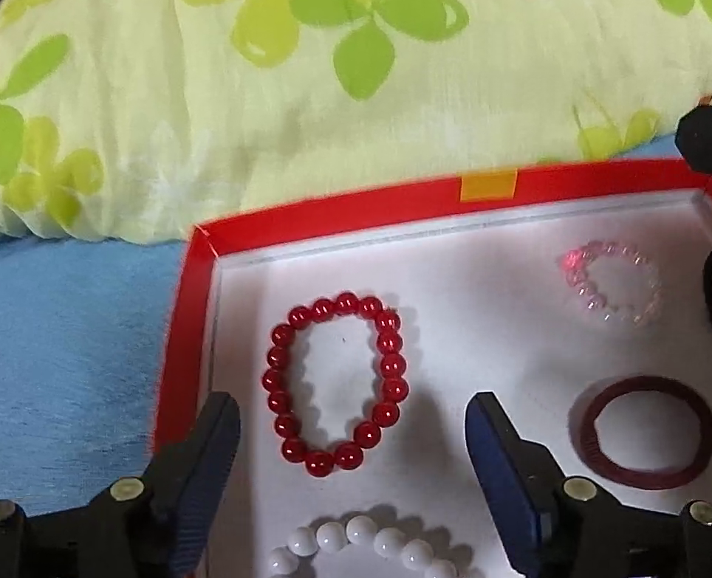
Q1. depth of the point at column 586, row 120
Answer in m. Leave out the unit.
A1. 0.217

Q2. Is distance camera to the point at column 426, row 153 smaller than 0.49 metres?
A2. yes

